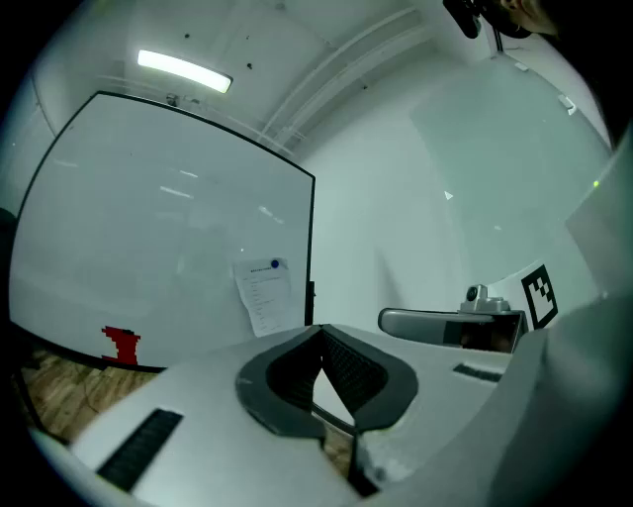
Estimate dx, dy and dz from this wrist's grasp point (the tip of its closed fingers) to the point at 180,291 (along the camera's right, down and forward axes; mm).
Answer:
(-402, 59, 224)

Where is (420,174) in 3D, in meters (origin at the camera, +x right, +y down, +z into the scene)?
(0.681, -0.513, 0.805)

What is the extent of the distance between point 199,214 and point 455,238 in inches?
44.20

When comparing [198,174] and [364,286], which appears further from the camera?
[364,286]

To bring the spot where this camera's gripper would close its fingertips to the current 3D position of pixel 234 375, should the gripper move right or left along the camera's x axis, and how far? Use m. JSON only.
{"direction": "left", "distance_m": 0.042}

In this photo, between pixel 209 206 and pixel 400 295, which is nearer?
pixel 209 206

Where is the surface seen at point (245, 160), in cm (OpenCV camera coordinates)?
(-29.5, -37.7, 52.4)

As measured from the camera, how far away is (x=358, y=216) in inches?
42.79

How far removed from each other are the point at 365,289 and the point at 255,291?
68.6 cm

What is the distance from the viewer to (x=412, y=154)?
2.817 feet

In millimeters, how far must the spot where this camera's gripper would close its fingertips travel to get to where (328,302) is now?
1040

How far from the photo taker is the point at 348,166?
4.215 ft

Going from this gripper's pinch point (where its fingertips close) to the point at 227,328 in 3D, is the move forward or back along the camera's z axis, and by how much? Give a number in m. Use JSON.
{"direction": "forward", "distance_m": 0.293}

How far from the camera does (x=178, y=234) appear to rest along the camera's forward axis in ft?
1.146

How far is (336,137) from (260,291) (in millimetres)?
1904

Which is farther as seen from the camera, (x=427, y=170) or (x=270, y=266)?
(x=427, y=170)

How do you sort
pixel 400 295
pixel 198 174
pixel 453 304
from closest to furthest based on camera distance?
pixel 198 174 → pixel 453 304 → pixel 400 295

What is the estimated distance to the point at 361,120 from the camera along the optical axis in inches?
51.37

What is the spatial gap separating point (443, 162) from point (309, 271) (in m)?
1.074

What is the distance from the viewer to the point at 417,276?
2.366 feet

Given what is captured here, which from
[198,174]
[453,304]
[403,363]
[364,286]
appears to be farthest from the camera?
[364,286]

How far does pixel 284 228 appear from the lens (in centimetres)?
61.7

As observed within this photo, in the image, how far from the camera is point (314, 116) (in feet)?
6.155

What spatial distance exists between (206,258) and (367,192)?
1.104m

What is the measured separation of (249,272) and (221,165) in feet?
1.360

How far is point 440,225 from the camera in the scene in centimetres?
68.3

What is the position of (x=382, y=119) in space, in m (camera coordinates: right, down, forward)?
(0.634, -1.306, 1.105)
